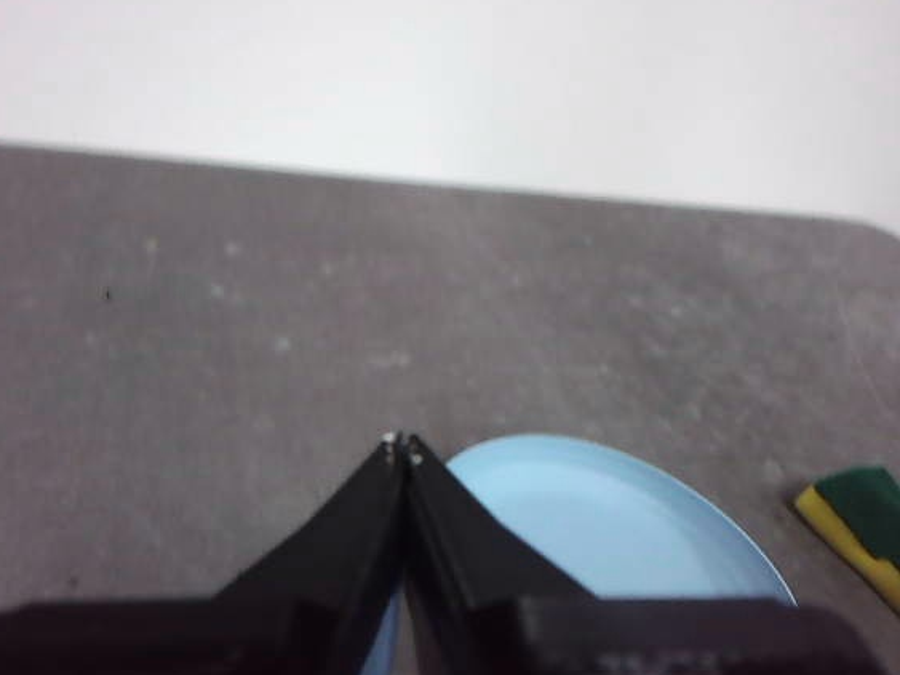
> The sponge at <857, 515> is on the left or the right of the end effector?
Right
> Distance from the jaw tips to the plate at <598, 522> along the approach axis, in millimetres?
233 millimetres
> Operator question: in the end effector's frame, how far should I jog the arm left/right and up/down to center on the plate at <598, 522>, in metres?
Right by 0.112 metres; down by 0.186 metres
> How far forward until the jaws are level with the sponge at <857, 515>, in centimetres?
25.6 centimetres
